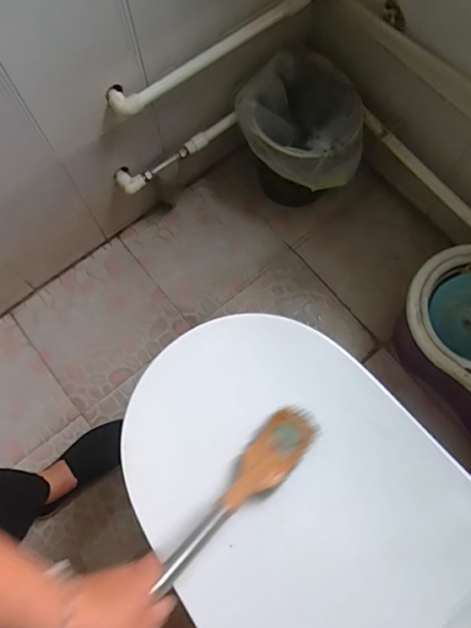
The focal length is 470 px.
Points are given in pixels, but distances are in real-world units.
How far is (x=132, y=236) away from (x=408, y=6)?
71.4 centimetres

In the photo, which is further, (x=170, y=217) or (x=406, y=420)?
(x=170, y=217)

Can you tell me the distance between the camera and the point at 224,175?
1.148 meters

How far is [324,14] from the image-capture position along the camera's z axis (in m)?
0.871

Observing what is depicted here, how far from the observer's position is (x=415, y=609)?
1.701 feet

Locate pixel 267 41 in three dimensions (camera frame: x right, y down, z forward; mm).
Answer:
(61, -509, 881)

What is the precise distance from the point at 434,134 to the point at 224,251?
49.9cm

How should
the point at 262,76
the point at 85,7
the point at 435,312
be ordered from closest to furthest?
the point at 85,7 < the point at 435,312 < the point at 262,76

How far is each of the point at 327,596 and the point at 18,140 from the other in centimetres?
75.8

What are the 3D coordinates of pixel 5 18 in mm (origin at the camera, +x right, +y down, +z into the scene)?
(-296, -380, 608)

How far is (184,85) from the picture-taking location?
32.67 inches

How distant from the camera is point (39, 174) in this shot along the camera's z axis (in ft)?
2.662

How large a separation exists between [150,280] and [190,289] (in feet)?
0.307

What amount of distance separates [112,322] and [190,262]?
0.737 feet

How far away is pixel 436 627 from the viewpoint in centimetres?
50.5

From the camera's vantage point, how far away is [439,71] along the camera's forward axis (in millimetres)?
873

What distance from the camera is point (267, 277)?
108.1 cm

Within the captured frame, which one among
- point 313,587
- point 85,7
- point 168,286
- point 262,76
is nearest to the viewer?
point 313,587

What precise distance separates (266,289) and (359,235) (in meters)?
0.257

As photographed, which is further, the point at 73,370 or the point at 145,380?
the point at 73,370

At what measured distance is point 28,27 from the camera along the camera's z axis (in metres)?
0.637

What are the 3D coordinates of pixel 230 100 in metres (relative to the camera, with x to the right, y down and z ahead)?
(-0.010, -0.440, 0.969)

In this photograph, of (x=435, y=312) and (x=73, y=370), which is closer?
(x=435, y=312)
